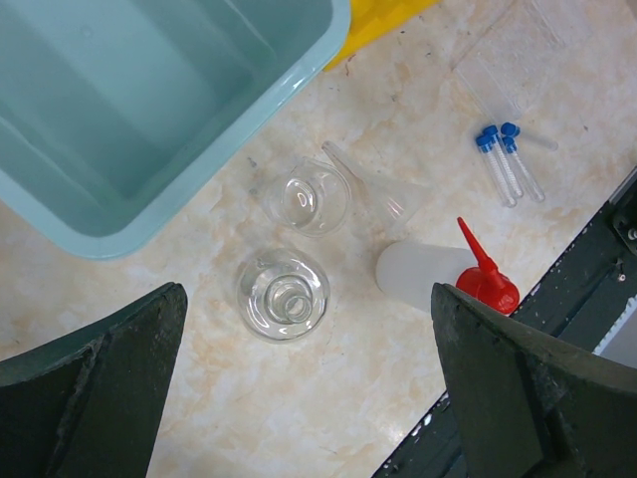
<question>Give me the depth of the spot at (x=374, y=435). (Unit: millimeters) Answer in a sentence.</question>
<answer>It's 437 mm away.</answer>
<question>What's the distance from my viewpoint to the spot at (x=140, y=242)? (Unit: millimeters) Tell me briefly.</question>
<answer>Somewhere near 221 mm.</answer>
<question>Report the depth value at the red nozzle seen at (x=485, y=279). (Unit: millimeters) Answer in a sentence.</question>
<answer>It's roughly 300 mm from the lens.</answer>
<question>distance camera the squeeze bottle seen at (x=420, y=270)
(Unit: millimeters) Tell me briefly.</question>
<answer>360 mm, roughly.</answer>
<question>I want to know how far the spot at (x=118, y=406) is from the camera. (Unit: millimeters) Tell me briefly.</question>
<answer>Roughly 95 mm.</answer>
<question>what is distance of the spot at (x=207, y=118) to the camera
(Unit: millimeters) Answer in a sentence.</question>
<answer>It's 363 mm away.</answer>
